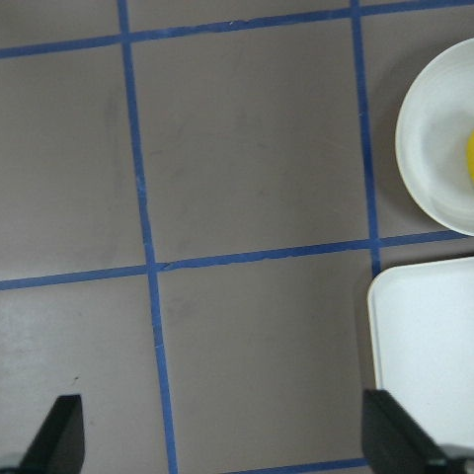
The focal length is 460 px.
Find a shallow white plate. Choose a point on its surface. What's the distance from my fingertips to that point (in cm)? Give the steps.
Where the fingertips would meet: pixel (219, 402), depth ≈ 16.0 cm
Shallow white plate: pixel (454, 93), depth ≈ 46.9 cm
Ahead = object depth − fingertip depth = 46.9 − 16.0 = 30.9 cm
Right of the fingertips ≈ 26.4 cm
Down from the fingertips ≈ -20.5 cm
Total distance = √(ahead² + right² + down²) = √(30.9² + 26.4² + (-20.5)²) = 45.5 cm
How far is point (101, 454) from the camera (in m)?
0.50
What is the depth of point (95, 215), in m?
0.48
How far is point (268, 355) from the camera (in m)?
0.49
